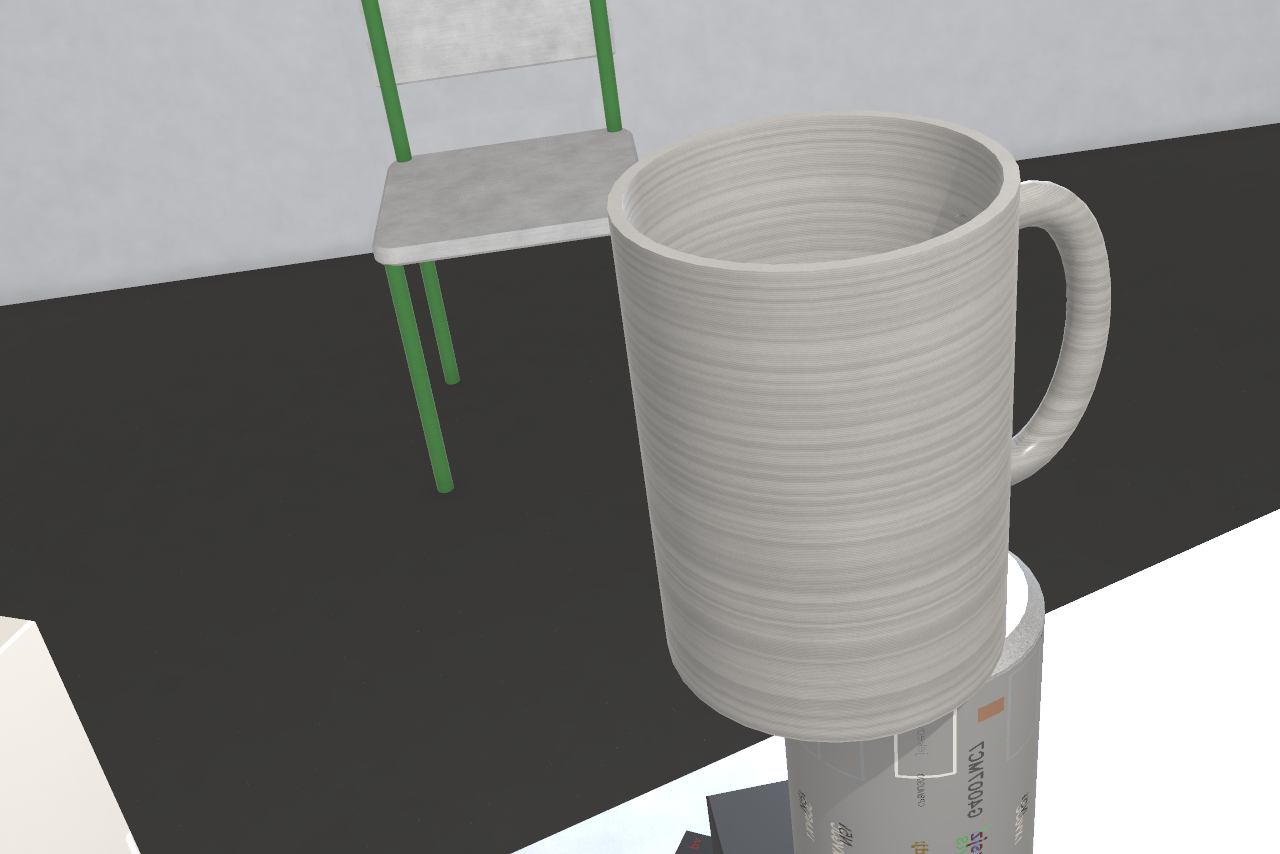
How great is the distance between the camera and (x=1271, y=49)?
3191mm

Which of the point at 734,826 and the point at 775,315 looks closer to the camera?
the point at 775,315

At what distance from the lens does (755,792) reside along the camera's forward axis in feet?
1.615

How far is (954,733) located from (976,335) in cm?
11.0

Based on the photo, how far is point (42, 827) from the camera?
1.098ft

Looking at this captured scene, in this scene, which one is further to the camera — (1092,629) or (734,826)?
(1092,629)

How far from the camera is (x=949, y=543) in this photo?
274 millimetres

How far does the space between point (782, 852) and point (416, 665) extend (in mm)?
1556

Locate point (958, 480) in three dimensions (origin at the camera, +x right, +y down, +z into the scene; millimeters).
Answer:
(63, 11, 267)

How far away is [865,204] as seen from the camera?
30.8 centimetres

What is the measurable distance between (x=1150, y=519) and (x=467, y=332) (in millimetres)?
1422

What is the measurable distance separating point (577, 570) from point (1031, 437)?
1.809 m

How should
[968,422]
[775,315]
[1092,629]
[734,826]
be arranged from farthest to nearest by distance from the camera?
1. [1092,629]
2. [734,826]
3. [968,422]
4. [775,315]

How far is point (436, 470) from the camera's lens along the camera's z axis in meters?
2.318

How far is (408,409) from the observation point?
260.1cm

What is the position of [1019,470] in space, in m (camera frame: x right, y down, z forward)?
(0.091, 0.010, 0.326)

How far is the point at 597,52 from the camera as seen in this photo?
2.358 metres

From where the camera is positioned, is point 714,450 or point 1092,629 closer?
point 714,450

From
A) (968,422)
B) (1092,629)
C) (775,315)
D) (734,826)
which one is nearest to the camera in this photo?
(775,315)

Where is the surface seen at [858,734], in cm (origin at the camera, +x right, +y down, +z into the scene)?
(4.7, 6.6, 29.4)

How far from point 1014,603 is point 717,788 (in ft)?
1.062

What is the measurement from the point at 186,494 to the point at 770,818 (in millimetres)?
2133

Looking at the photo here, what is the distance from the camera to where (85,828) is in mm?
349
